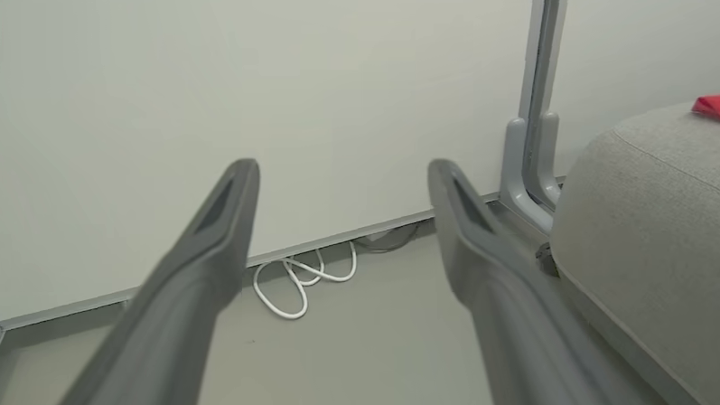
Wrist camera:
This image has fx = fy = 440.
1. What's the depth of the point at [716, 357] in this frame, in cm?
That's 46.1 centimetres.
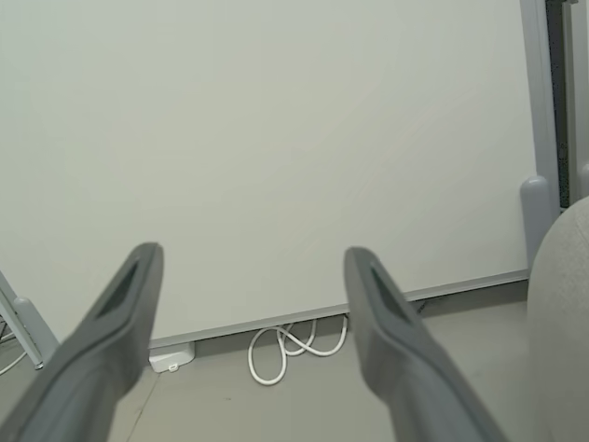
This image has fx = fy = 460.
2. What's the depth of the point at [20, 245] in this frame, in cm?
That's 82.6 centimetres.
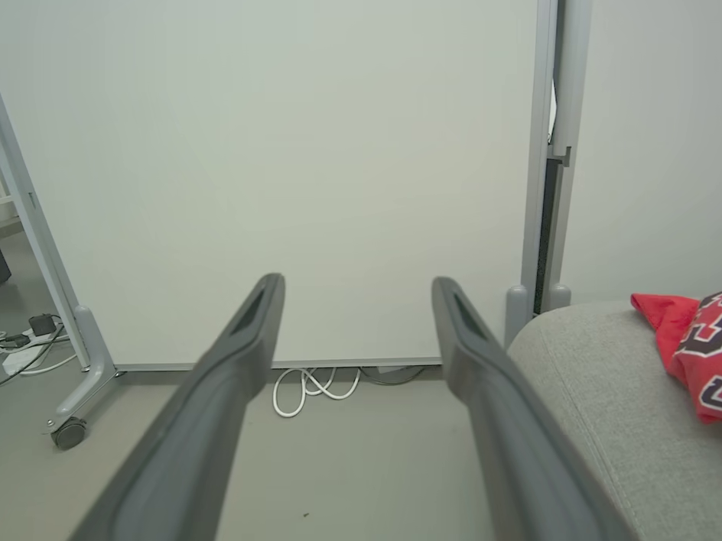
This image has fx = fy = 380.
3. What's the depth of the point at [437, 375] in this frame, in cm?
That's 88.2 centimetres.
